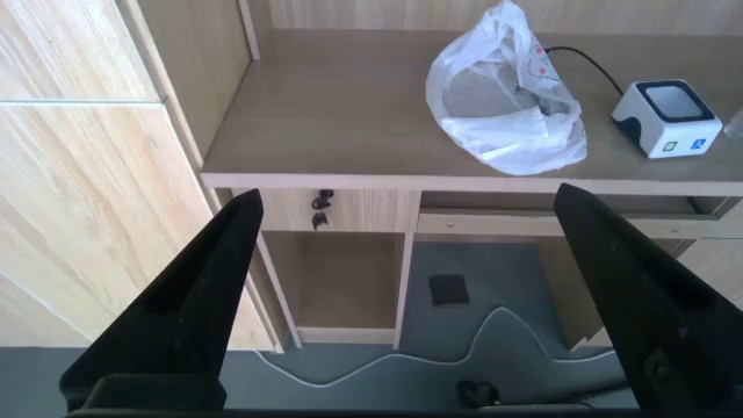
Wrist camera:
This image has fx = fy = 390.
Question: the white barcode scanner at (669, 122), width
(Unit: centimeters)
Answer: 14.3 cm

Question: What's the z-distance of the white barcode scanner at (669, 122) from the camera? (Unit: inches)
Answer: 21.0 in

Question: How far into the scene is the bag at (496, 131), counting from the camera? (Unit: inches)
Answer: 19.3 in

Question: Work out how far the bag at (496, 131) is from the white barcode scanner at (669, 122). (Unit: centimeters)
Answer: 26.1 cm

